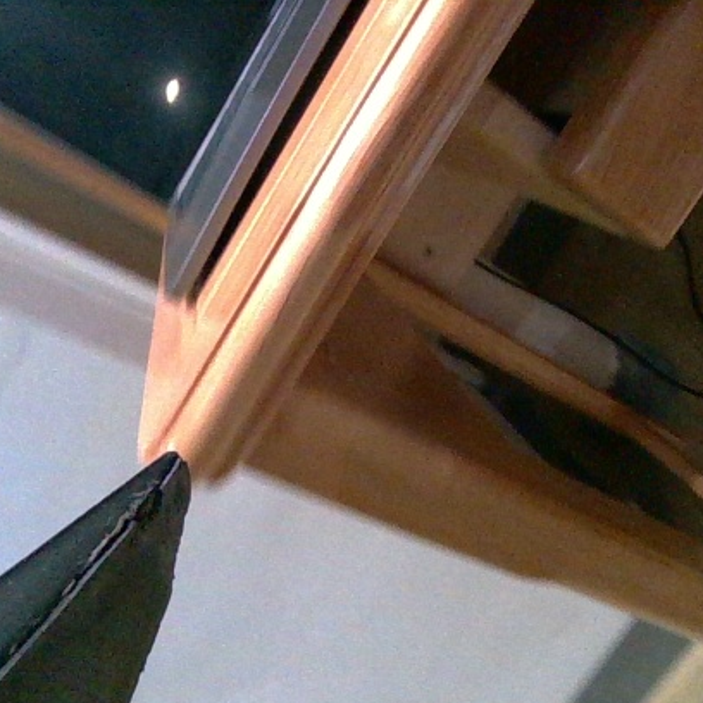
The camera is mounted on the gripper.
Along the approach axis only, how far from the fingertips to the wooden board at pixel column 674, row 83? No need to be exact. Reply in plain English.
13 cm.

What two moves in the plane perpendicular to the gripper's axis would put the TCP in line with the wooden board at pixel column 674, row 83? No need to be exact. Reply in plain English.
You'd go 7 cm right and 3 cm up.

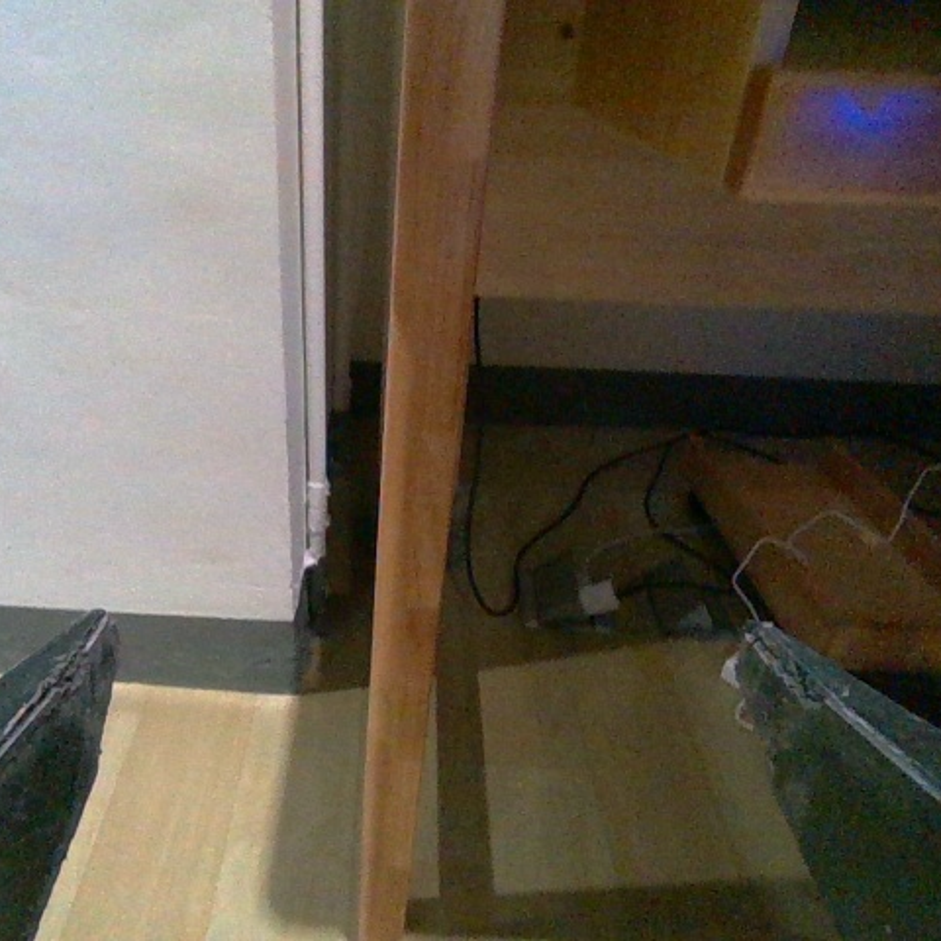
Along the approach axis only, how far from the fingertips to the desk leg? No need to be exact. Reply in plain English.
23 cm.

What two moves in the plane perpendicular to the gripper's axis would put the TCP in line with the desk leg? No need to be exact. Reply in plain English.
You'd go 2 cm right and 7 cm up.

